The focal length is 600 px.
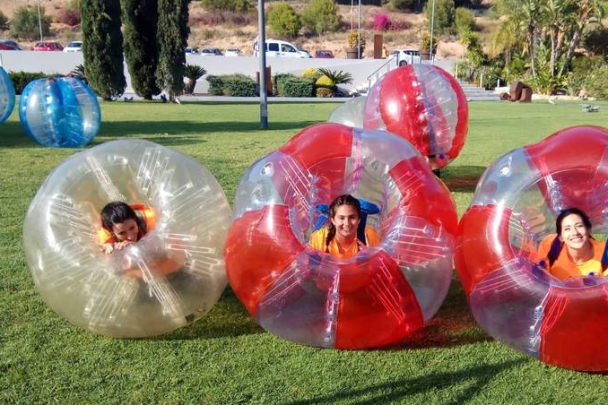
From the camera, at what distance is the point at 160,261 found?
3.88m

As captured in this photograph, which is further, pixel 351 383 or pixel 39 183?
pixel 39 183

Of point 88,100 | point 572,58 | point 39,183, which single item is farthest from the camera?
point 572,58

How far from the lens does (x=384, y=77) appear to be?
8.04 metres

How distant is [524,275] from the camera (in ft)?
11.3

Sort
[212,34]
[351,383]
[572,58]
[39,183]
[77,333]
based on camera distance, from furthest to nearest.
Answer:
[212,34]
[572,58]
[39,183]
[77,333]
[351,383]

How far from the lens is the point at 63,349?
12.9 ft

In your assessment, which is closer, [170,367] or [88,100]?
[170,367]

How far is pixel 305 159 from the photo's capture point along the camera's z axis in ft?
13.2

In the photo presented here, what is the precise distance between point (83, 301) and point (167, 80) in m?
21.7

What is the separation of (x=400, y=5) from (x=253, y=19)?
19.4m

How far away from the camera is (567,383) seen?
340 centimetres

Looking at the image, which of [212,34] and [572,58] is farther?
[212,34]

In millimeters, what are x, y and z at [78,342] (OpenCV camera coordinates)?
(-1466, 918, 4043)

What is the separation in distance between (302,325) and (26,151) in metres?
9.57

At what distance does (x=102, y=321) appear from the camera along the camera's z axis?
3885 millimetres

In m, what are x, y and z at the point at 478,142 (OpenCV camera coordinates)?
(3.91, -1.34, 13.34)

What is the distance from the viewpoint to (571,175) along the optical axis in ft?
12.2

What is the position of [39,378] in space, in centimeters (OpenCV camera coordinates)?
(-153, 103, 361)

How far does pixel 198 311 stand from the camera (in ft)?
13.4

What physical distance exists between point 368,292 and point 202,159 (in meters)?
7.54

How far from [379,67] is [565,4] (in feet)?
38.4

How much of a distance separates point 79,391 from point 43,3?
3119 inches
